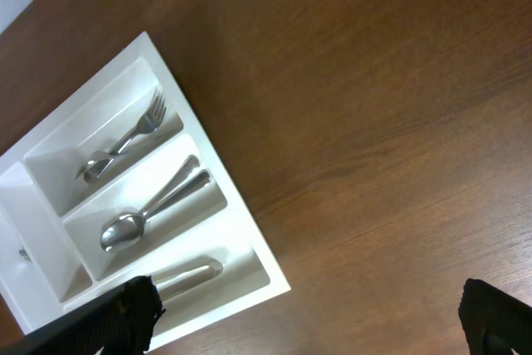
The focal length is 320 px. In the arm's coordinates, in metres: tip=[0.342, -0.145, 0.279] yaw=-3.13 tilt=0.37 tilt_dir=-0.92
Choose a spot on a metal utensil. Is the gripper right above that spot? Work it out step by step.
Metal utensil: at (150, 121)
Where the gripper would land: (364, 174)
Gap right in the picture: about -0.279 m
Gap up in the picture: about 0.062 m
Picture right, in the arm's axes = (cos(yaw), sin(yaw)) = (cos(-3.13), sin(-3.13)) = (-1.000, -0.012)
Picture up, in the arm's axes = (-sin(yaw), cos(yaw)) = (0.012, -1.000)
Move = gap right * picture right + gap up * picture up = -0.279 * (-1.000, -0.012) + 0.062 * (0.012, -1.000) = (0.280, -0.059) m
New position = tip + move = (0.342, -0.145) + (0.280, -0.059) = (0.622, -0.204) m
Distance to move = sqrt(0.280^2 + (-0.059)^2) = 0.286 m
Lined up (within 0.02 m)? 0.286 >= 0.02, so no
